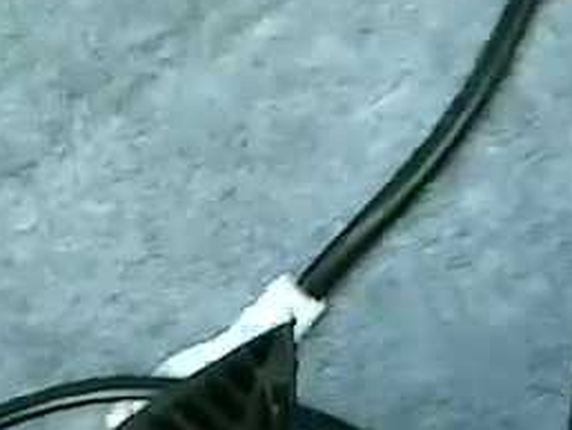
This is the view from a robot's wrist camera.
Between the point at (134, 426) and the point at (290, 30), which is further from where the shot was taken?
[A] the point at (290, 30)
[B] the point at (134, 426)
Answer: A
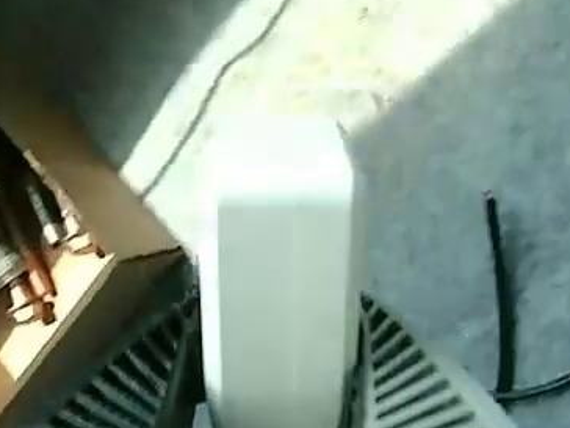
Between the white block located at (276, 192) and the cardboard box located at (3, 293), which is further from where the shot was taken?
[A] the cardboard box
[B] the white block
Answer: A
